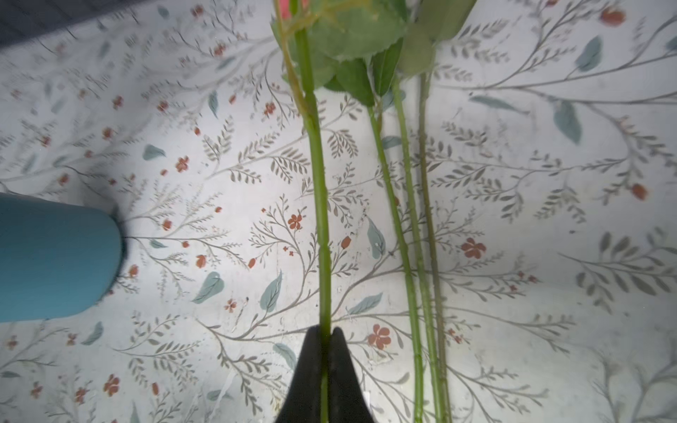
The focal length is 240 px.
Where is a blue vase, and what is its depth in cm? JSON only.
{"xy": [60, 241], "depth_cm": 19.1}
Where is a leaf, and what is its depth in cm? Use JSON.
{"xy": [212, 285], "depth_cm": 21.2}
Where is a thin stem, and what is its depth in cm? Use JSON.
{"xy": [370, 109], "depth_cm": 21.2}
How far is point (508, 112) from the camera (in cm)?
18.5
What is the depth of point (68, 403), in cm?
22.0
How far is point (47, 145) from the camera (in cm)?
30.9
